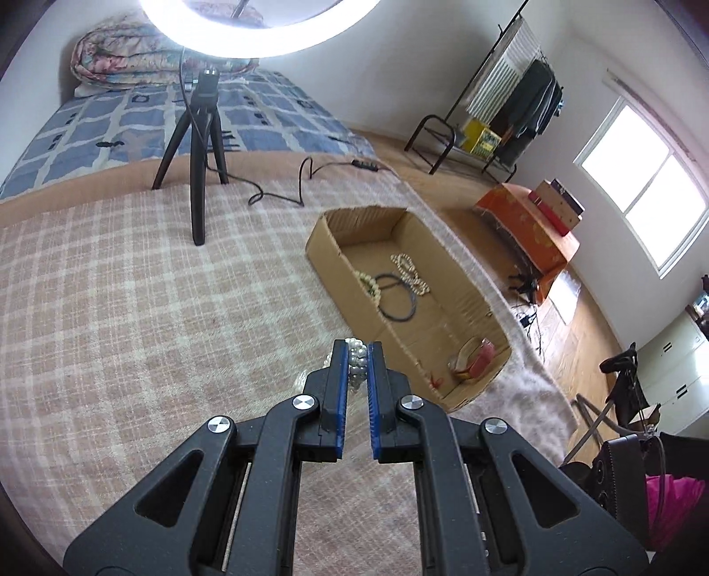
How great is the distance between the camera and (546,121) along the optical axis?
5.506 feet

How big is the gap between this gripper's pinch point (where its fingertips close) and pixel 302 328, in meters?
0.160

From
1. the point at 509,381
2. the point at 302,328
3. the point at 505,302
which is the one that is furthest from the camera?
the point at 505,302

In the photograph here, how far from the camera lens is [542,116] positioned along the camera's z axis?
1586 millimetres

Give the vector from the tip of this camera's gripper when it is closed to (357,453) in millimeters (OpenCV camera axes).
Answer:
(2, 127, 87)

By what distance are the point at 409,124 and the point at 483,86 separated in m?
0.746

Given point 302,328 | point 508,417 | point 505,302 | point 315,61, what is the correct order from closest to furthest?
point 302,328
point 508,417
point 505,302
point 315,61

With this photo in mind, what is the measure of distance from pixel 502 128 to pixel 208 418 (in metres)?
2.751

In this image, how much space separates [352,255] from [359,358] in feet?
0.865

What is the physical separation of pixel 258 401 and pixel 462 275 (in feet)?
0.995

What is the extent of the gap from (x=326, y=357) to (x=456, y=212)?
5.045ft

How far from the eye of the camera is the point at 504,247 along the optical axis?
5.221 feet

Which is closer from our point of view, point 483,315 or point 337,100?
point 483,315

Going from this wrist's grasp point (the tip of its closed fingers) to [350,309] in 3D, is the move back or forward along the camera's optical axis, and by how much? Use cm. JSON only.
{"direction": "forward", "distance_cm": 15.9}

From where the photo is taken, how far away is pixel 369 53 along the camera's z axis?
4.256ft

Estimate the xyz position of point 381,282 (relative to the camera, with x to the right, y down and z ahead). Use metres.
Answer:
(0.035, 0.004, 0.366)

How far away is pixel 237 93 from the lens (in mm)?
688

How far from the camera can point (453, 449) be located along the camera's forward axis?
0.177 feet

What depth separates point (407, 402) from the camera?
0.077 metres

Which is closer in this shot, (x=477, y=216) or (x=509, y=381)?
(x=509, y=381)

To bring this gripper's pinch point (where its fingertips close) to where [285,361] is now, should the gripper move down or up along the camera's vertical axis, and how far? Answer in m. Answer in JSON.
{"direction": "down", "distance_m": 0.044}

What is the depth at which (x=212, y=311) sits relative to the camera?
245 millimetres

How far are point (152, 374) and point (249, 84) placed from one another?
1.062m

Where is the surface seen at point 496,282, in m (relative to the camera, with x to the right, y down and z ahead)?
(0.702, 0.016, 1.235)

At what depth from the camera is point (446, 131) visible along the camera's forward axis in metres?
1.872

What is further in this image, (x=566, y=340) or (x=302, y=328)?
(x=566, y=340)

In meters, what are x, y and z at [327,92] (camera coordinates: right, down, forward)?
(-0.179, -1.190, 1.445)
